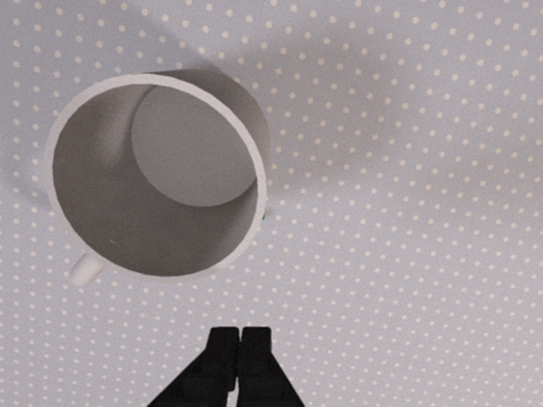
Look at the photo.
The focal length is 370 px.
Can you tell if the mug at (x=159, y=175) is more than 10 inches away from the camera?
Answer: Nope
Give the 3D distance separating the mug at (x=159, y=175) and point (x=59, y=94). Use inches.
Answer: Approx. 2.5 inches
Give me the depth of point (x=59, y=94). Use inches.
Answer: Approx. 7.8 inches
Is it more than 13 inches from the camera to point (x=336, y=42)?
Answer: Nope
What's the z-distance of point (x=269, y=278) from the camera? Use inches.
Answer: Approx. 9.3 inches
